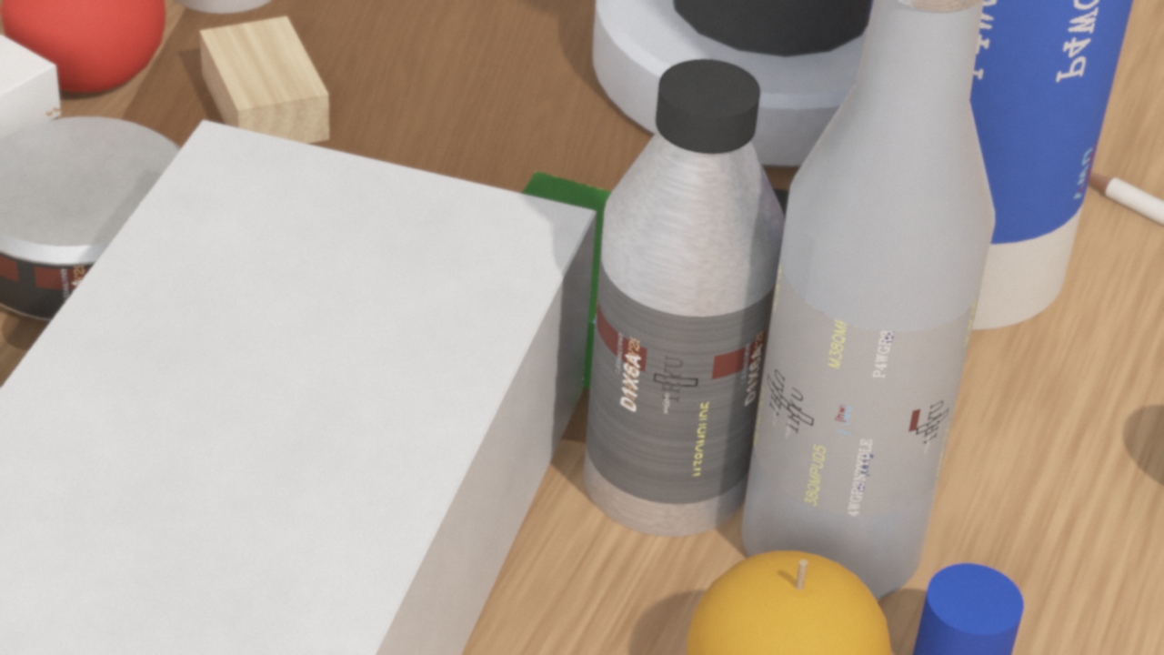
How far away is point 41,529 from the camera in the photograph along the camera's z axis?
0.638m

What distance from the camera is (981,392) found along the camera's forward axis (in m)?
0.826

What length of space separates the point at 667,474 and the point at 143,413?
171 mm

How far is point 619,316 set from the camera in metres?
0.715

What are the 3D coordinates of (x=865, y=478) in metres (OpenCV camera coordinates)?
(0.086, 0.046, 0.708)

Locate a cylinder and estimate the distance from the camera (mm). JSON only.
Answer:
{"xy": [969, 612], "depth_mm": 705}

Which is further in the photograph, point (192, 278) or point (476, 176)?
point (476, 176)

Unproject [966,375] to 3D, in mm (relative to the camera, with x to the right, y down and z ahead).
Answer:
(137, 17, 833)

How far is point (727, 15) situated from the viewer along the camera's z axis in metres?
0.913

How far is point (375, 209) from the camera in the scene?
29.71 inches

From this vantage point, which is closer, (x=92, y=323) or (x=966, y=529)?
(x=92, y=323)

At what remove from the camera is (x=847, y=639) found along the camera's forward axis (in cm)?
66.6

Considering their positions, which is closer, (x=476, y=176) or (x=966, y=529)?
(x=966, y=529)

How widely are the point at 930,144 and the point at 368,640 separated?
0.670ft

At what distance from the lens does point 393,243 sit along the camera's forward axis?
74.2 centimetres

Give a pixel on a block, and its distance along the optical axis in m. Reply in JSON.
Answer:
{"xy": [265, 80], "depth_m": 0.909}

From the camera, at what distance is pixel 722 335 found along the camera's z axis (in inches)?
27.89

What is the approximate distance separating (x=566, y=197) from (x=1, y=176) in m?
0.202

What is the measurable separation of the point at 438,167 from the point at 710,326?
23.3 cm
